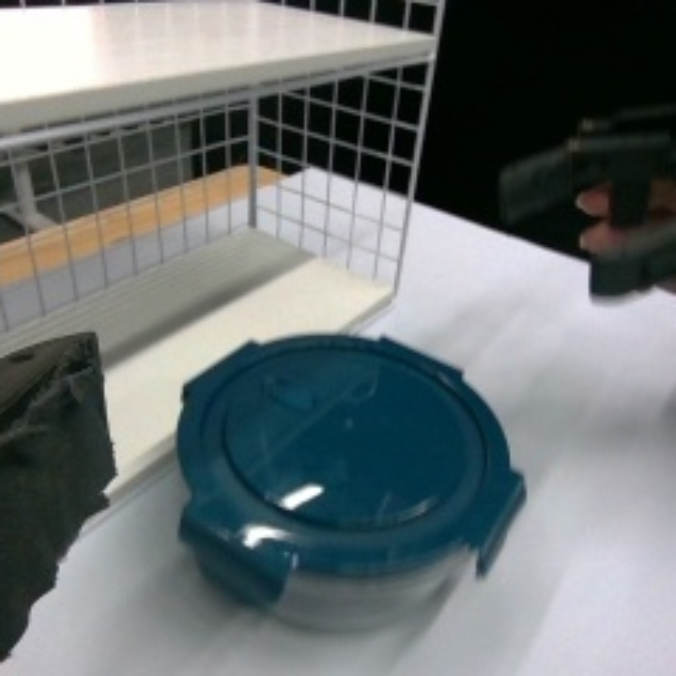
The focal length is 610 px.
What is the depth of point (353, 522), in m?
0.233
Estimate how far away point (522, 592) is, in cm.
29.3
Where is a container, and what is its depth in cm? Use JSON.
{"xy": [347, 457], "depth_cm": 25.9}
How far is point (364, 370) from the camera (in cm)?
30.9
